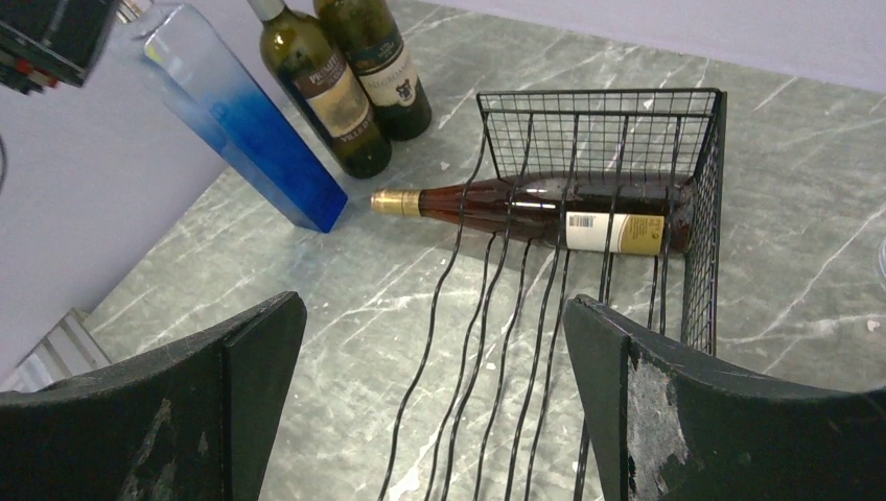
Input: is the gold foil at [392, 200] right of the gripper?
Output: No.
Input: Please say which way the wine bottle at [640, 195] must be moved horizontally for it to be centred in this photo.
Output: Left.
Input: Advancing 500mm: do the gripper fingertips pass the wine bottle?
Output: Yes.
